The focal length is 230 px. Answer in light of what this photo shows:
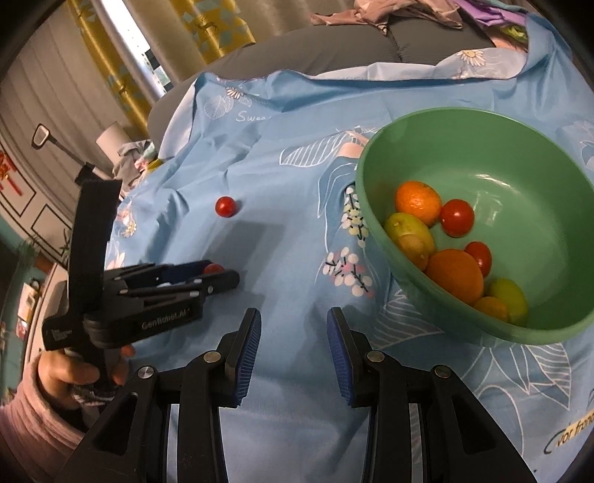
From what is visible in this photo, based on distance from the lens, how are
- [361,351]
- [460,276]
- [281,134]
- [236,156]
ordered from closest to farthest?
[361,351] < [460,276] < [236,156] < [281,134]

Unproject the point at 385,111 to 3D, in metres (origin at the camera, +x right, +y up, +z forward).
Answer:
(0.143, 0.230, 0.296)

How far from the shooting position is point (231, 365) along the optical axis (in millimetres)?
72

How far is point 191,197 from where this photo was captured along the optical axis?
1.077 ft

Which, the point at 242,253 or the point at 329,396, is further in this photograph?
the point at 242,253

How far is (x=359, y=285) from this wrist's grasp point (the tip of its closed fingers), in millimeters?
42

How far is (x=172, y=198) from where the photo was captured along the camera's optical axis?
32.0 cm

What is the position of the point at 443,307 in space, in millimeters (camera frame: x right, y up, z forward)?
(62, -22, 80)

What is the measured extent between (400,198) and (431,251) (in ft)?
0.168

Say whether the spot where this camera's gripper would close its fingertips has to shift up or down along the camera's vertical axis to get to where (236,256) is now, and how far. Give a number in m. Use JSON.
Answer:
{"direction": "up", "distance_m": 0.035}

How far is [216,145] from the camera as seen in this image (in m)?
0.417

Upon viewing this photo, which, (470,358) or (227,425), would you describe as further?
(227,425)

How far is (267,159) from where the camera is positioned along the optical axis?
0.279 m

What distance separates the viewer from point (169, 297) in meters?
0.134

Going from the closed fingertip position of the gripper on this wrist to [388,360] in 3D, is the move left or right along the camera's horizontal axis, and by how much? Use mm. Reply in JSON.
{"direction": "right", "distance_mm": 33}

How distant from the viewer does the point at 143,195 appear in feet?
1.386

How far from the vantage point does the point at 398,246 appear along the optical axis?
126 millimetres

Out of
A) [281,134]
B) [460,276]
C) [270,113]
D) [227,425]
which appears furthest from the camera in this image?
[270,113]

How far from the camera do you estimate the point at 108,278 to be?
0.143 m

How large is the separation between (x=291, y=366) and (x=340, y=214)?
12.4cm

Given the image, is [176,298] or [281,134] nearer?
[176,298]

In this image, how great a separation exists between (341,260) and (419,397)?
10.3cm

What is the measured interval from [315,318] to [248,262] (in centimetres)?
10.0

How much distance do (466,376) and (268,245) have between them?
0.206 metres

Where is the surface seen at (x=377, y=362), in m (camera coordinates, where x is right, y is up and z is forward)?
(0.030, -0.039, 0.073)

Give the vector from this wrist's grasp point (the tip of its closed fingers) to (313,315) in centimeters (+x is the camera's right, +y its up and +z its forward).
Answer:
(1.1, -0.7, 3.1)

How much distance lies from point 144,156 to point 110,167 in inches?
30.19
